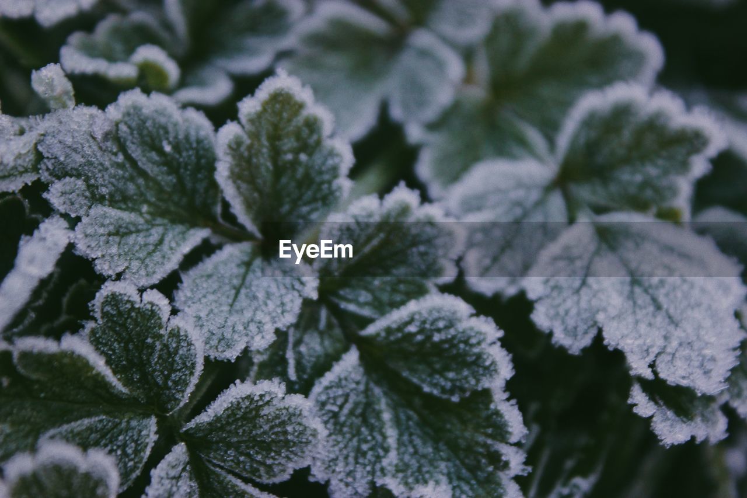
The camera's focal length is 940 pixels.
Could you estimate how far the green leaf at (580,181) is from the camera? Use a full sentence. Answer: The photo places the green leaf at (580,181) at a depth of 18.3 centimetres.
